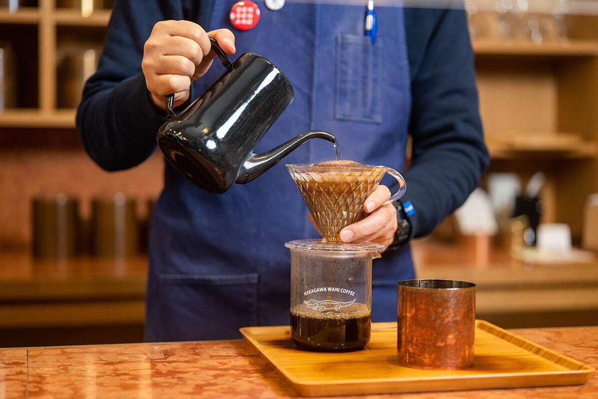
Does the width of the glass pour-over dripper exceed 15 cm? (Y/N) N
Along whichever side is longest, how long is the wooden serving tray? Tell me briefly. I'd guess 38 cm.
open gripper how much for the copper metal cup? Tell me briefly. Around 8 cm across.
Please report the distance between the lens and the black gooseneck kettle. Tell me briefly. About 124 cm from the camera.
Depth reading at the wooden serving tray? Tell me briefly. The wooden serving tray sits about 116 cm away.
